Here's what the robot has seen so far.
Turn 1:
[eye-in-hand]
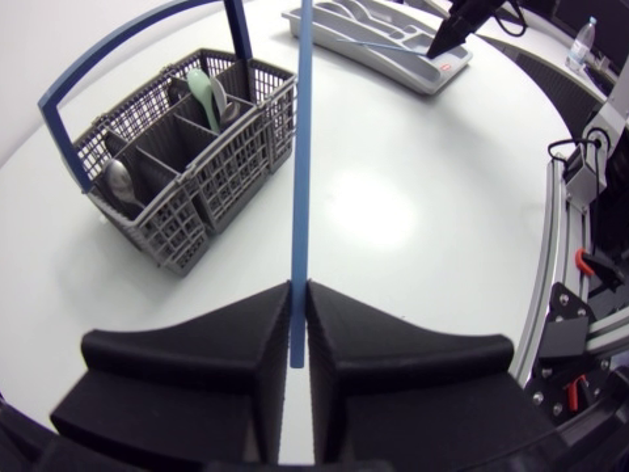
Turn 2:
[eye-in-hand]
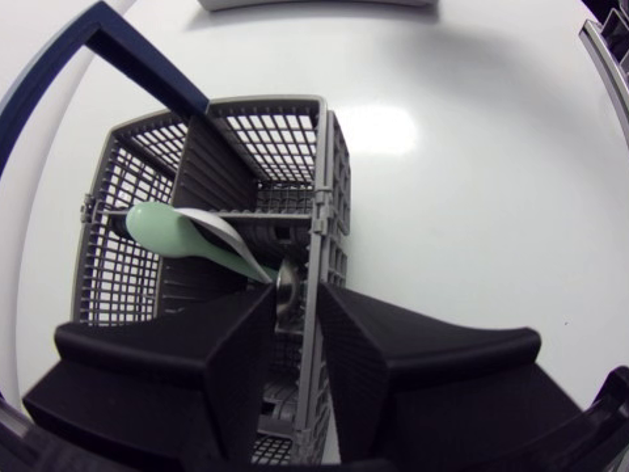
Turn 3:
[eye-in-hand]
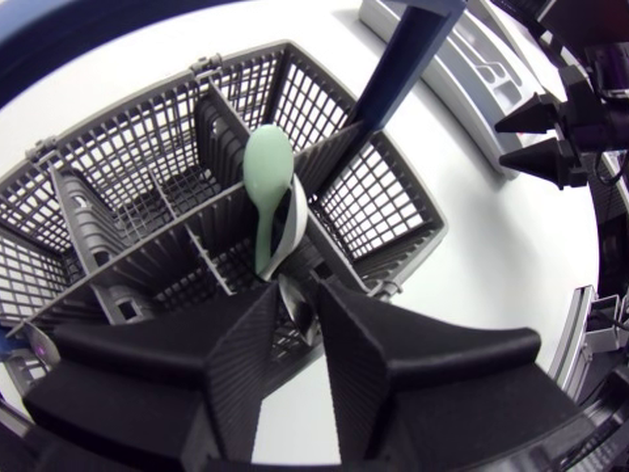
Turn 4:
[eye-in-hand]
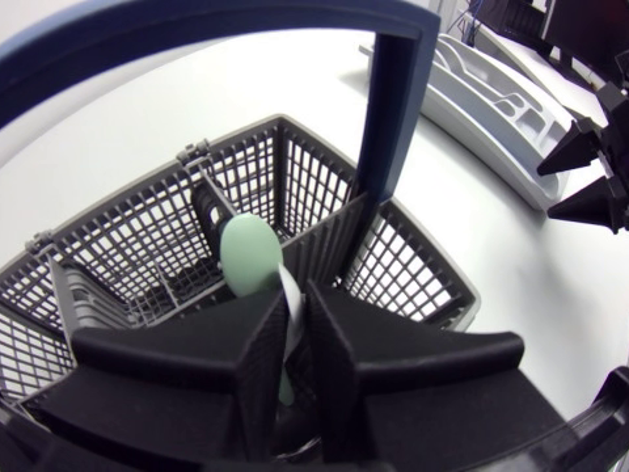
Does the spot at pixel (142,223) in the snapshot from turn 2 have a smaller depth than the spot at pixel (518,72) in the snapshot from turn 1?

Yes.

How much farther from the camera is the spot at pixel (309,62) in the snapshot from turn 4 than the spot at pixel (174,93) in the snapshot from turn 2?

31.6 cm.

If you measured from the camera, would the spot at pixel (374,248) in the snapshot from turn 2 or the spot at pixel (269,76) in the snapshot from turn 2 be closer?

The spot at pixel (374,248) in the snapshot from turn 2.

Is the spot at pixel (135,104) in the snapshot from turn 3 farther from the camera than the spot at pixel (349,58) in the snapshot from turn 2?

No.

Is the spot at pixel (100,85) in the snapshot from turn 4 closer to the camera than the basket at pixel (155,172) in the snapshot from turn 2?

No.

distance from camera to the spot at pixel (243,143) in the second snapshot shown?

18.2 cm.

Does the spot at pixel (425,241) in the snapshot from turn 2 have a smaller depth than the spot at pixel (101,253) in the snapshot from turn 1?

Yes.

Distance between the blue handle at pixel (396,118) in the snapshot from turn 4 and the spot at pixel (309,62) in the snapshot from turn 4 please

42.7 cm.

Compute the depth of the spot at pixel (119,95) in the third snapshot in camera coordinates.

23.3 cm.

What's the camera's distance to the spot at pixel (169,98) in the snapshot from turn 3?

13.2 cm.

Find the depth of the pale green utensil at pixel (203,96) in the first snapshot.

24.8 cm.

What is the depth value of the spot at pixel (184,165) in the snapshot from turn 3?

20.0 cm.

